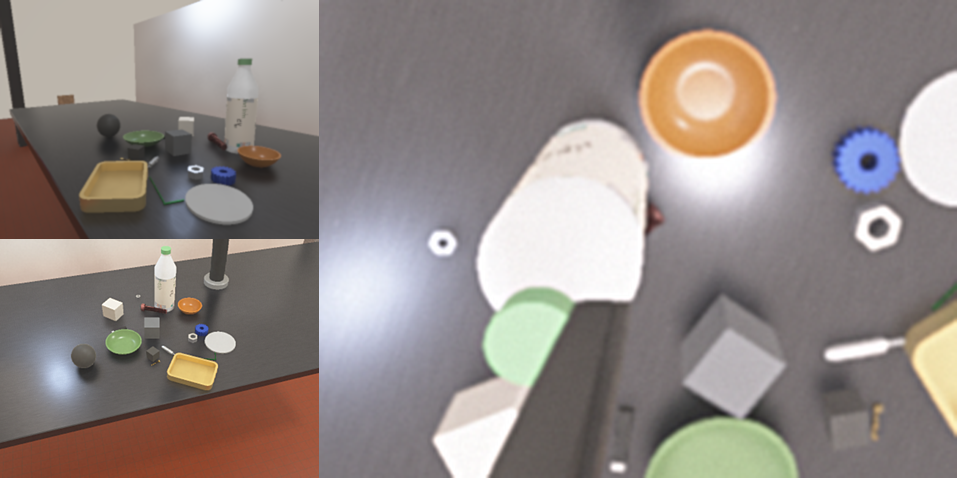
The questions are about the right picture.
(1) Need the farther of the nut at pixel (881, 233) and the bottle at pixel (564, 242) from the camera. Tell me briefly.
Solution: the nut
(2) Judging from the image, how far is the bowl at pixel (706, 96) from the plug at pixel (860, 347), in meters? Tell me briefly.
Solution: About 0.204 meters, straight-line.
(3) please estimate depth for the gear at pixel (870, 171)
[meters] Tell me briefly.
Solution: Looks like 0.405 meters.
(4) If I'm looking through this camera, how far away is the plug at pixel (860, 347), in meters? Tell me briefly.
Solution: I'd say 0.456 meters.
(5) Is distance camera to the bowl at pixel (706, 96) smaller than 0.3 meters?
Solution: Nope.
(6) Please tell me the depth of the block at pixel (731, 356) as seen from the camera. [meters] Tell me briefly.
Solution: Around 0.419 meters.
